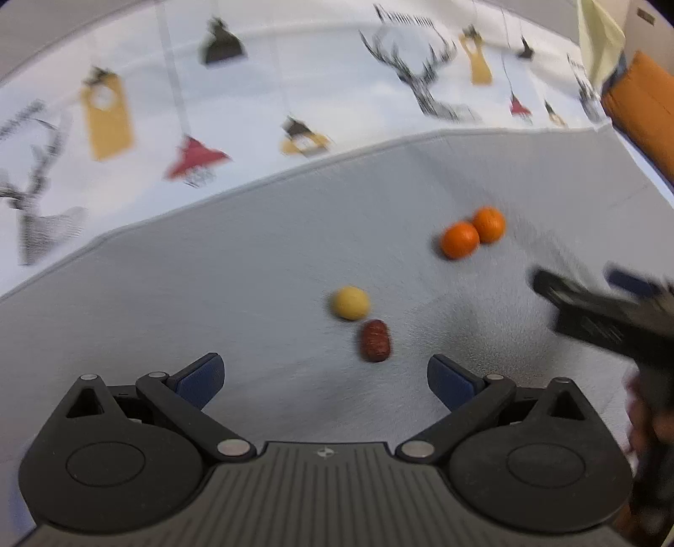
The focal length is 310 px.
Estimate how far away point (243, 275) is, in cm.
26.3
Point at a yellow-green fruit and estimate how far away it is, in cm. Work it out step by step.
Position in the image: (349, 301)
Opposite edges: (332, 303), (369, 303)
Size in the image = 369 - 332 = 37 px
Physical size ≈ 2.8 cm
Depth = focal length × physical size / size in the image = 310 × 2.8 / 37 = 23.5 cm
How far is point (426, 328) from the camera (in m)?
0.241
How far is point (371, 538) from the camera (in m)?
0.036
